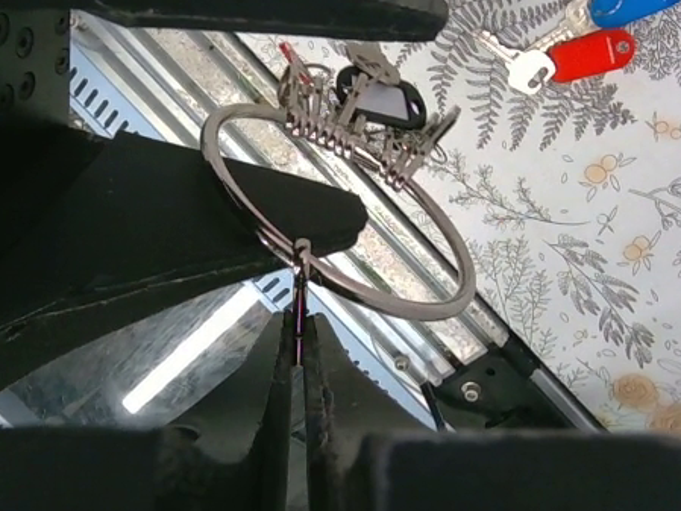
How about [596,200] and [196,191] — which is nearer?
[196,191]

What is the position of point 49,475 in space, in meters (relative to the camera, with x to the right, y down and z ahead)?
(-0.016, 0.012, 0.032)

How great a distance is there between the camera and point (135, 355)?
0.53 metres

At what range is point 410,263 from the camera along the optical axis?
42.9 cm

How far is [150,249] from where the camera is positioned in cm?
12.1

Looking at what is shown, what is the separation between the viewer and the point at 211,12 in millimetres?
84

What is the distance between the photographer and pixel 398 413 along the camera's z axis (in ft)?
0.27

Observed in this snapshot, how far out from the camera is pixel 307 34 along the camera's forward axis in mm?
97

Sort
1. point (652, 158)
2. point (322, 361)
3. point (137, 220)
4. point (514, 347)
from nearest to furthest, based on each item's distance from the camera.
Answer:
1. point (322, 361)
2. point (137, 220)
3. point (652, 158)
4. point (514, 347)

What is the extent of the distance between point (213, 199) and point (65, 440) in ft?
0.36

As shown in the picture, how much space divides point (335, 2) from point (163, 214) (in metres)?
0.06

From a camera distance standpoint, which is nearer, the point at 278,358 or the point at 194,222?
the point at 278,358

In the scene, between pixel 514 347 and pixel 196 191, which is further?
pixel 514 347

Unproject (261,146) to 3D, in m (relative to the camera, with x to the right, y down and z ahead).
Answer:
(-0.057, -0.078, 0.420)

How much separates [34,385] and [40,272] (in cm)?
54.0

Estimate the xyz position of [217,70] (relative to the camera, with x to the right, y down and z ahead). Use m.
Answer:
(-0.086, -0.129, 0.405)

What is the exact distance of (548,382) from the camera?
0.44m

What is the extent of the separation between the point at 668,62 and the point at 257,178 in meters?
0.30

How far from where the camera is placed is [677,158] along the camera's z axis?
0.36 m

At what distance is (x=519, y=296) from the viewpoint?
1.378 ft

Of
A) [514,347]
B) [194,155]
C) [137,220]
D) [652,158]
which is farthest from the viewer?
[514,347]

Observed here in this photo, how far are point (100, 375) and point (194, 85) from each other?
11.59 inches

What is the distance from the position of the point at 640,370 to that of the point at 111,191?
399mm
